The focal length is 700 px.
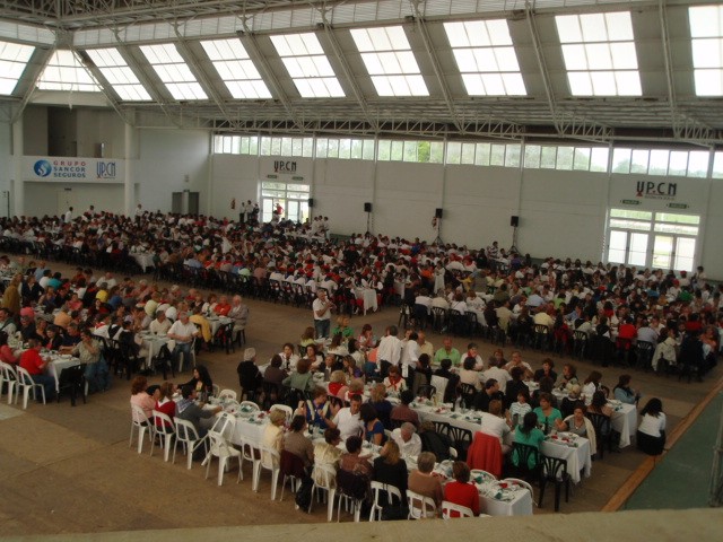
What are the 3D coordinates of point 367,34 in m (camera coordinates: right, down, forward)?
(0.21, -8.12, 23.97)

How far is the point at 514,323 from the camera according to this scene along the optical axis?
16500 mm

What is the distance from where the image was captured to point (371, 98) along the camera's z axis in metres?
27.2

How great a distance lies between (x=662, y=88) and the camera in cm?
2080

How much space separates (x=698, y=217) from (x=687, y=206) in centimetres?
58

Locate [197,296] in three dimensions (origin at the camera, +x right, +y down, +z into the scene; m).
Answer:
(-3.63, 0.56, 15.43)

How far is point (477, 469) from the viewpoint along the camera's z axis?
8266 millimetres

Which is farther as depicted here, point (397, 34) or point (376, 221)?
point (376, 221)

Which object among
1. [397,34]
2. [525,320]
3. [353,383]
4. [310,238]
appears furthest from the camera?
[310,238]

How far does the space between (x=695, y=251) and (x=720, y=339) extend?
36.1 ft

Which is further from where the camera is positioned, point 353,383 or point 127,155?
point 127,155

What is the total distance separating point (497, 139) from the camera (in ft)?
102

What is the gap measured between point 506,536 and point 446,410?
27.6 ft

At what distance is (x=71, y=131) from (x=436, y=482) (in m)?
36.5

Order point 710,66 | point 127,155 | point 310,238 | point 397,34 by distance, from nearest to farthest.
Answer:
point 710,66, point 397,34, point 310,238, point 127,155

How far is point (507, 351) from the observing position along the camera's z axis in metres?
16.5

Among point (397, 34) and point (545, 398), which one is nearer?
point (545, 398)

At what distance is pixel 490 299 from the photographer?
18.3 metres

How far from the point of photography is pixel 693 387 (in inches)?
565

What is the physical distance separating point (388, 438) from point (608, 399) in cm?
419

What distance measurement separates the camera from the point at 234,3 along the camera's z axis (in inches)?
996

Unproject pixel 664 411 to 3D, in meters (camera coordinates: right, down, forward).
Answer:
(5.48, 2.54, 12.62)

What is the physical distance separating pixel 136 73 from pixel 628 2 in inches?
880
